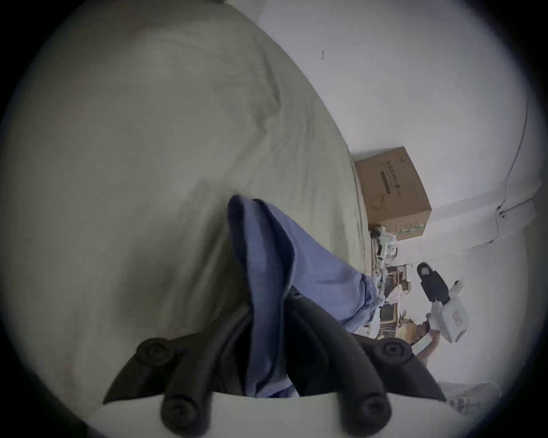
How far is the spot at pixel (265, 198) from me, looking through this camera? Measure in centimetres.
approx. 17 centimetres

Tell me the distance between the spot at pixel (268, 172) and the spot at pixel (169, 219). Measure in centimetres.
approx. 12 centimetres

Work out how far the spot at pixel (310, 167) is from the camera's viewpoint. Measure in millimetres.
approx. 295 millimetres

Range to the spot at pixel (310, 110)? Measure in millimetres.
approx. 442 millimetres

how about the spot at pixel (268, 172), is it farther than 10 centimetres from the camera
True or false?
true

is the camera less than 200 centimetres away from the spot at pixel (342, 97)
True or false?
true

